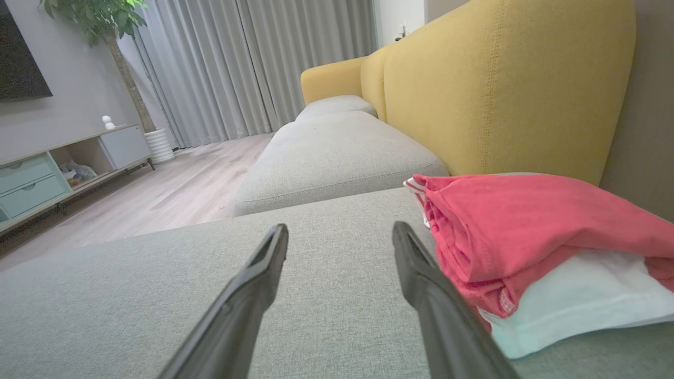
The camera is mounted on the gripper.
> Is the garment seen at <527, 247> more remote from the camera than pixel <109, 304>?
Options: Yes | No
No
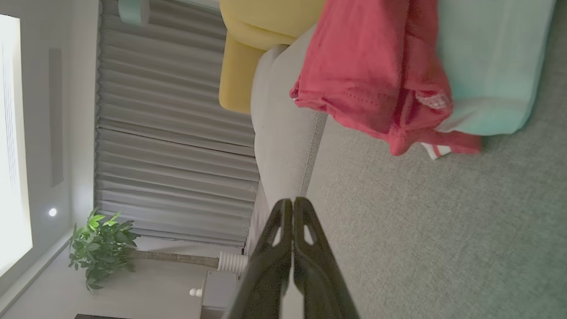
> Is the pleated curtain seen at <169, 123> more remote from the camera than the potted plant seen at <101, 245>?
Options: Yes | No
Yes
